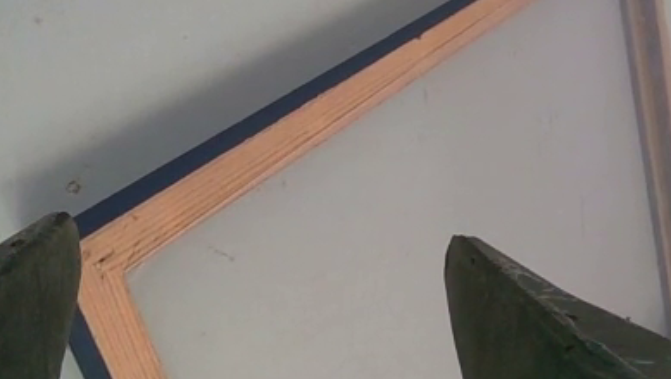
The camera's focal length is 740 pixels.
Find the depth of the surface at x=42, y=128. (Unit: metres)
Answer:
Around 0.190 metres.
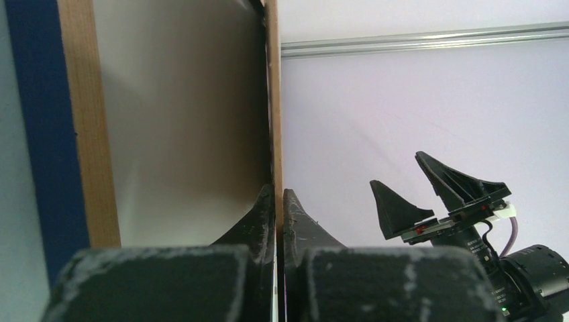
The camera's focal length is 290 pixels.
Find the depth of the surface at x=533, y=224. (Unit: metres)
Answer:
Around 0.597 metres.
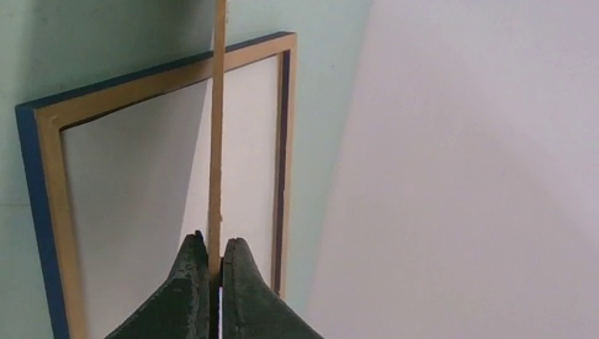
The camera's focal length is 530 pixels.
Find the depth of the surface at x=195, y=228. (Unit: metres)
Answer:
Around 0.489 metres.
